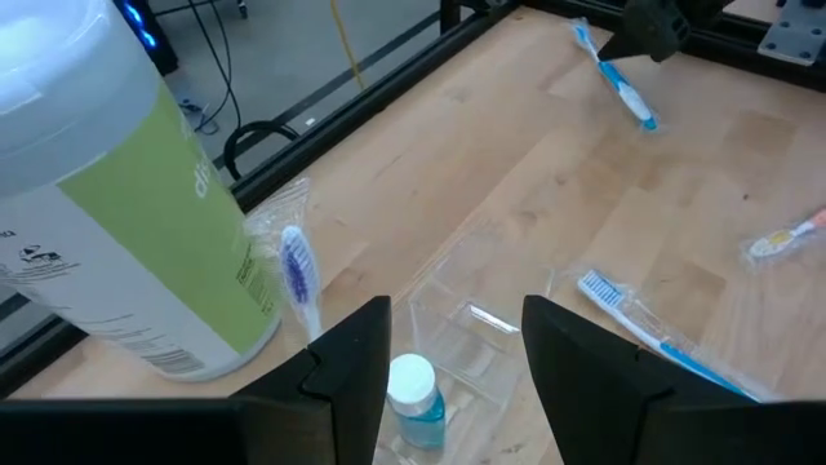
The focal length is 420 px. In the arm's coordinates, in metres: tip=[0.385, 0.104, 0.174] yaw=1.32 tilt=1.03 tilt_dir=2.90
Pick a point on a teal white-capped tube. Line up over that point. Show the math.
Teal white-capped tube: pixel (413, 389)
Going straight down, the gripper lands at: (442, 432)
Gap right in the image ≈ -0.014 m
Gap up in the image ≈ 0.010 m
Image right, in the arm's axes = (cos(yaw), sin(yaw)) = (cos(1.32), sin(1.32)) = (0.248, 0.969)
Image up, in the arm's axes = (-sin(yaw), cos(yaw)) = (-0.969, 0.248)
Move = gap right * image right + gap up * image up = -0.014 * (0.248, 0.969) + 0.010 * (-0.969, 0.248) = (-0.013, -0.011) m
New position = tip + move = (0.385, 0.104) + (-0.013, -0.011) = (0.372, 0.093) m
Length of the move = sqrt((-0.013)^2 + (-0.011)^2) = 0.017 m
Lined up to begin with (within 0.02 m)? 0.017 < 0.02, so yes
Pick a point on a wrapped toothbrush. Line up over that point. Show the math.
Wrapped toothbrush: pixel (298, 273)
Going straight down, the gripper lands at: (442, 432)
Gap right in the image ≈ -0.056 m
Gap up in the image ≈ 0.035 m
Image right, in the arm's axes = (cos(yaw), sin(yaw)) = (cos(1.32), sin(1.32)) = (0.248, 0.969)
Image up, in the arm's axes = (-sin(yaw), cos(yaw)) = (-0.969, 0.248)
Move = gap right * image right + gap up * image up = -0.056 * (0.248, 0.969) + 0.035 * (-0.969, 0.248) = (-0.048, -0.046) m
New position = tip + move = (0.385, 0.104) + (-0.048, -0.046) = (0.337, 0.058) m
Length of the move = sqrt((-0.048)^2 + (-0.046)^2) = 0.066 m
Lined up to begin with (within 0.02 m)? 0.066 >= 0.02, so no
